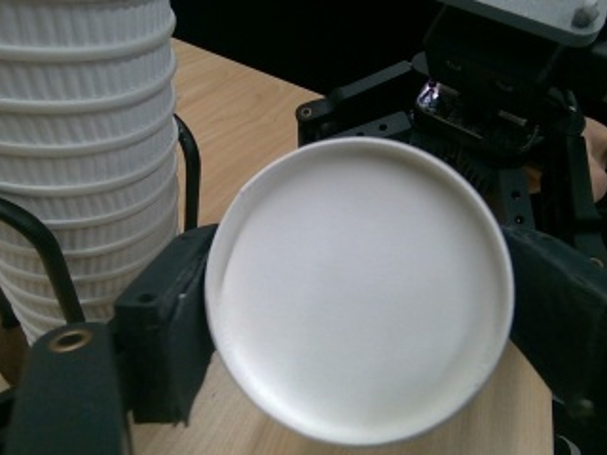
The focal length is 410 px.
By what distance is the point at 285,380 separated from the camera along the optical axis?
7.8 cm

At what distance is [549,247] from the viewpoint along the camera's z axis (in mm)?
81

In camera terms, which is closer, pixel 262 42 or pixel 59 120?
pixel 59 120

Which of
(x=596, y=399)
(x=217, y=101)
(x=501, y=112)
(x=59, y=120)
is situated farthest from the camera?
(x=217, y=101)

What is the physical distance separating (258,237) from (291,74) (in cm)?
67.6

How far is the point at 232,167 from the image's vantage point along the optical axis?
0.39 metres

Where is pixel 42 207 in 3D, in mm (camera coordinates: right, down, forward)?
(-87, -7, 139)

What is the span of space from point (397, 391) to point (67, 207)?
12.3cm

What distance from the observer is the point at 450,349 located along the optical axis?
76 millimetres

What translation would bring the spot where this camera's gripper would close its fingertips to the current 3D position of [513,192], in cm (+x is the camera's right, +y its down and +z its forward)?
(6.2, -2.0, 3.3)

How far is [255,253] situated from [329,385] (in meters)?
0.03

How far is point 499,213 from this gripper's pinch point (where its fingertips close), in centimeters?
6.7

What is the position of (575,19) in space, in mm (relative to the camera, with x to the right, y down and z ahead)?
(79, -61, 116)

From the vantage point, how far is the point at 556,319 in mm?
74

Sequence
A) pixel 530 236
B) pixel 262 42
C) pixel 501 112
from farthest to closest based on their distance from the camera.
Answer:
pixel 262 42 → pixel 501 112 → pixel 530 236

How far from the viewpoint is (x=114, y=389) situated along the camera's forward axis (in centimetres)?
5.6

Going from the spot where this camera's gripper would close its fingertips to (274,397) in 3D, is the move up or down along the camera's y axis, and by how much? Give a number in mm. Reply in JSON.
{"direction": "down", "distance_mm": 24}

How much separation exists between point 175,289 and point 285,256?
0.070 feet

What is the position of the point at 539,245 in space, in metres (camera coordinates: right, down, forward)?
(0.048, 0.004, 0.082)

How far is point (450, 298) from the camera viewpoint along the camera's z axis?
7.7 centimetres

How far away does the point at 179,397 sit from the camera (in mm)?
72

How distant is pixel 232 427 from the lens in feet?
0.71

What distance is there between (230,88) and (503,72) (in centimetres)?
43.0

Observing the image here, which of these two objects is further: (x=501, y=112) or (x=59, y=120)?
(x=501, y=112)

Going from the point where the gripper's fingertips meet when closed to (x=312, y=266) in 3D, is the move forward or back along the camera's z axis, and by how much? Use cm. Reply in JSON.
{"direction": "back", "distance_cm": 3.3}

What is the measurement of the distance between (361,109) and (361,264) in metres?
0.11

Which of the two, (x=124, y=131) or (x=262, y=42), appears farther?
(x=262, y=42)
